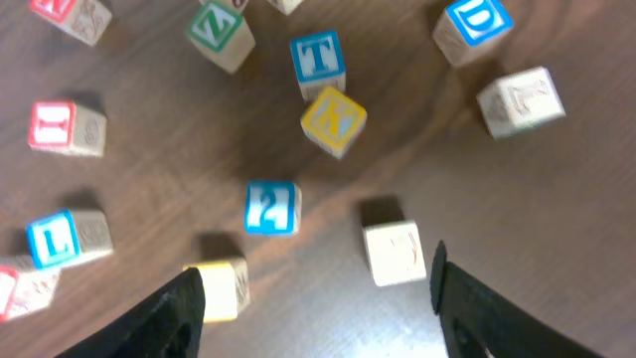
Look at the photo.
Determine whether the red-lettered cube seen at <67, 132> must move left or right to become horizontally centred in the image.
A) right
B) left
A)

The skewed yellow cube seen at <334, 118> is fixed in place; which horizontal direction should the red-lettered cube seen at <67, 132> be shifted to reach it?
A) right
B) left
A)

